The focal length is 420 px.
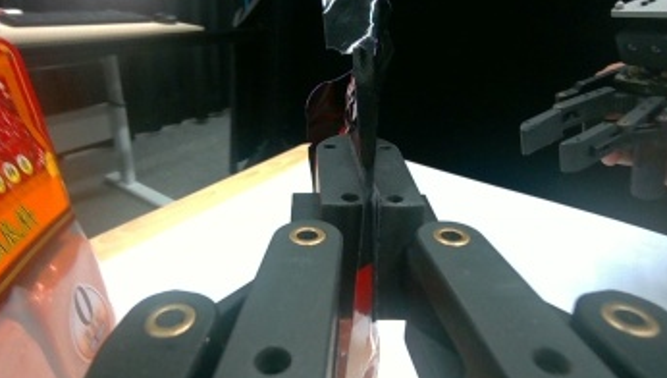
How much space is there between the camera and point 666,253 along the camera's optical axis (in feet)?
1.620

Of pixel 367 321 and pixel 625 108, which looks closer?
pixel 367 321

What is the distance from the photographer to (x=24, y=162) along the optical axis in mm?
181

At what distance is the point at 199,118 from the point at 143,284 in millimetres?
2432

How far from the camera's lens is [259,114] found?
1.577 meters

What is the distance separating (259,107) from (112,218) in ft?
2.335

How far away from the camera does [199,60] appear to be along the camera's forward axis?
2.442 metres

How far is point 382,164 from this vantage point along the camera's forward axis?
10.4 centimetres

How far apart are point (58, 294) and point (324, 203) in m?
0.146

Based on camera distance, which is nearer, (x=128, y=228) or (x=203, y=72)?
(x=128, y=228)

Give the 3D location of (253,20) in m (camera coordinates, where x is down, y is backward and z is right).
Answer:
(-0.606, -1.479, -0.287)

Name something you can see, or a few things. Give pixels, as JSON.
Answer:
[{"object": "dark foil", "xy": [355, 10]}]

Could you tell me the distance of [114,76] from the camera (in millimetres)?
1599

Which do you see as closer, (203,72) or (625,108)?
(625,108)

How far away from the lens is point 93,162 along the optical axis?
1995 mm

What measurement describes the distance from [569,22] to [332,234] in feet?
3.248

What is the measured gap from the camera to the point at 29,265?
0.522ft

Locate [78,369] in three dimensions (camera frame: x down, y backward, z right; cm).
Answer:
(7.5, -17.1, -10.6)
